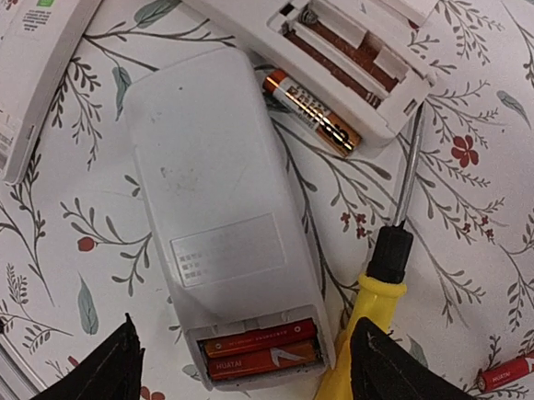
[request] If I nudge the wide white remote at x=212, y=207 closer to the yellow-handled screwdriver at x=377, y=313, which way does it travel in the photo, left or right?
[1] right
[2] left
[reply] [1] right
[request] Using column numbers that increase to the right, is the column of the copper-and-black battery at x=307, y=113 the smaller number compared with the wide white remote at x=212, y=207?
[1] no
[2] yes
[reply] [1] no
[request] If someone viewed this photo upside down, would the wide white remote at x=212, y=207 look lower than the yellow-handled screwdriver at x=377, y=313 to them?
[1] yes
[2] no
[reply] [1] yes
